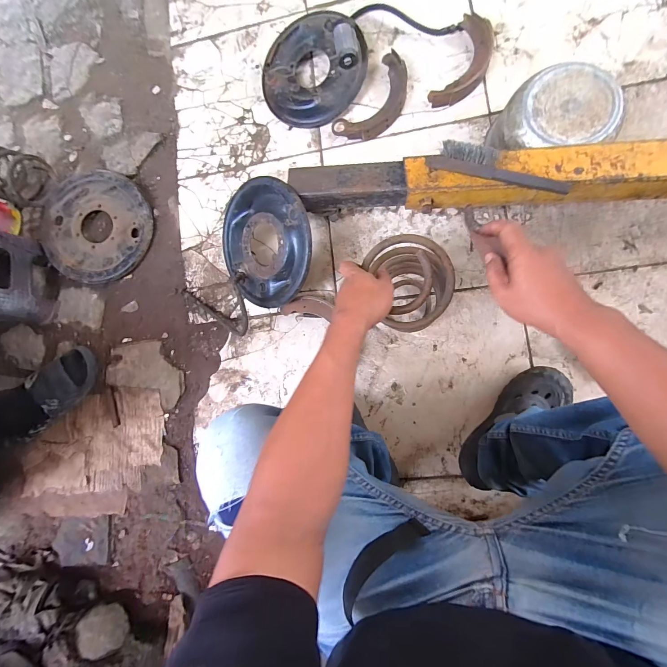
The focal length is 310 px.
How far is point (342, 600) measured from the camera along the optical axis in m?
0.314

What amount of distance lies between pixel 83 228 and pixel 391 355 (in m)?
0.893

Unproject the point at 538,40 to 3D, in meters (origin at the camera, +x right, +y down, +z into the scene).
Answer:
(0.466, -0.665, 0.721)

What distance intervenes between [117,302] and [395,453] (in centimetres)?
81.7

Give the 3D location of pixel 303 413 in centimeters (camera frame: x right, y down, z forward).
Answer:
(-2.7, 7.5, 29.1)

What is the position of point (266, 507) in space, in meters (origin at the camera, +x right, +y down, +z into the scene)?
(-0.051, 0.135, 0.242)

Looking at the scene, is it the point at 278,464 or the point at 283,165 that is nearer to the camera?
the point at 278,464

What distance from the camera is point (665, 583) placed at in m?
0.283

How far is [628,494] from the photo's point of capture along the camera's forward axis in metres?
0.305

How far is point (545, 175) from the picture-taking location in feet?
1.813

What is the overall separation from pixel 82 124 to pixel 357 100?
792 millimetres

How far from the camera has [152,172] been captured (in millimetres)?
850

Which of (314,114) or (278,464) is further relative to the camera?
(314,114)

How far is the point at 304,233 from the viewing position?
0.616 m

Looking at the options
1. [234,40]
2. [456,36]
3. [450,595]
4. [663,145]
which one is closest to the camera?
[450,595]

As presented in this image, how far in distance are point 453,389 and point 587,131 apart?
54.6 centimetres

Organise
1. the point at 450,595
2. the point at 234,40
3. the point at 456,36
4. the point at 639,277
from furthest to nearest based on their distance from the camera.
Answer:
the point at 234,40, the point at 456,36, the point at 639,277, the point at 450,595

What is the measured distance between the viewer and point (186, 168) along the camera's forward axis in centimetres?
84.9

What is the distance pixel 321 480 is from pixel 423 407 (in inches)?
19.05

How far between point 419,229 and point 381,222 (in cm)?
9.1

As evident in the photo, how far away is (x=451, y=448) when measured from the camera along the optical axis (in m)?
0.684

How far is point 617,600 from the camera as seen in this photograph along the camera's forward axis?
0.294m
